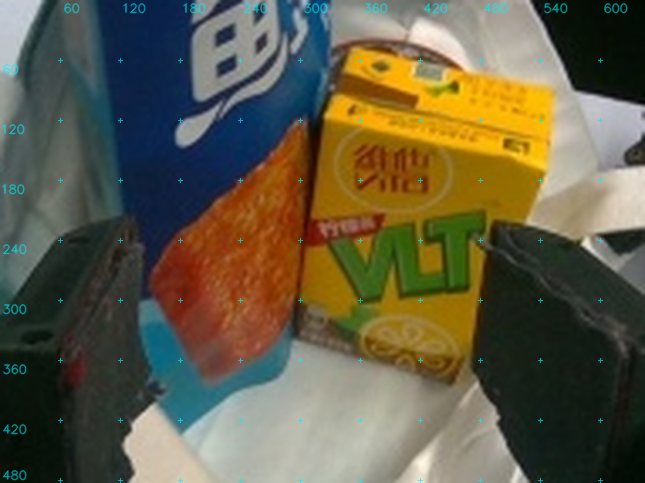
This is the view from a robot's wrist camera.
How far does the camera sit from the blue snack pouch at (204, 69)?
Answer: 15.8 cm.
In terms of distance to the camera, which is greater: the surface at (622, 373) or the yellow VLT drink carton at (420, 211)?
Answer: Looks like the yellow VLT drink carton at (420, 211).
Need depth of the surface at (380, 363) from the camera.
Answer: The camera is 28.3 cm from the surface at (380, 363).
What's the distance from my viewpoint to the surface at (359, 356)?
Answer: The camera is 27.9 cm from the surface at (359, 356).
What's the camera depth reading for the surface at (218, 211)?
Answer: 18.7 cm or so.
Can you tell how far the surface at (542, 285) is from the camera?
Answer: The surface at (542, 285) sits about 9.0 cm away.
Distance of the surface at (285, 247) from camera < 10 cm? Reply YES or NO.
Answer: NO
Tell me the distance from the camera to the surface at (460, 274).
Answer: 23.9 cm from the camera.
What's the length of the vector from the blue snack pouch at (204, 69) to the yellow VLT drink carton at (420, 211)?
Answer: I get 9.2 cm.
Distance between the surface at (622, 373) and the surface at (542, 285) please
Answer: It comes to 1.6 cm.
